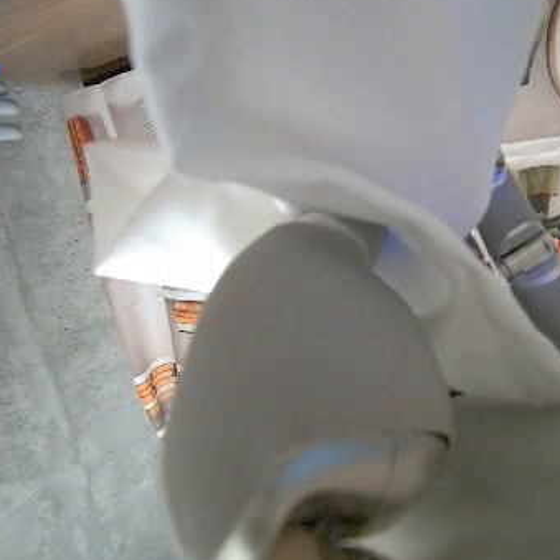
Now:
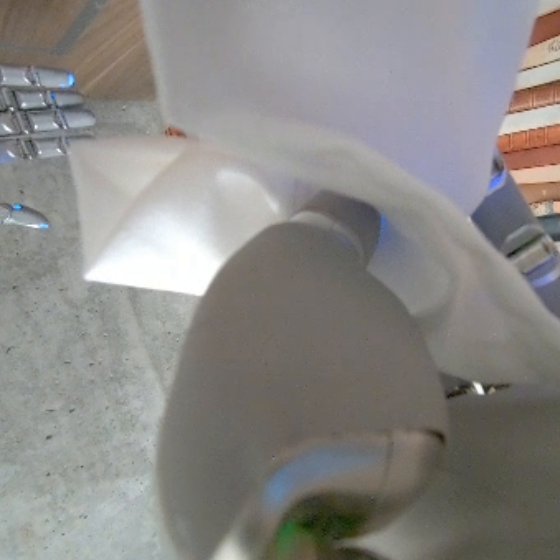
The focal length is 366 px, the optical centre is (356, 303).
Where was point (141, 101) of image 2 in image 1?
[39, 86]
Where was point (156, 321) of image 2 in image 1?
[50, 316]
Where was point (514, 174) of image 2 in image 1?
hidden
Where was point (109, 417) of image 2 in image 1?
out of view
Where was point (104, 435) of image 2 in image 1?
out of view
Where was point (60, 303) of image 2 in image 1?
out of view
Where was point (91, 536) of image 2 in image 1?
out of view
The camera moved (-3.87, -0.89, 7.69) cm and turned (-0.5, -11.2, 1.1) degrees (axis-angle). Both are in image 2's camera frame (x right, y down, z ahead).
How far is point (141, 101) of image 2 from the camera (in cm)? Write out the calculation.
In image 1: (39, 86)
Lens distortion: small, but non-square pixels can throw off triangulation
Estimated depth ≈ 81.2 cm
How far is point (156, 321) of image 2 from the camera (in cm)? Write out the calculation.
In image 1: (50, 316)
Lens distortion: small
Without the rotation = (50, 316) rotated by (0.5, 11.2, -1.1) degrees = (156, 316)
Parallax in y = 316 - 321 = -5 px, too small to triangulate
Estimated depth ≈ 89.4 cm
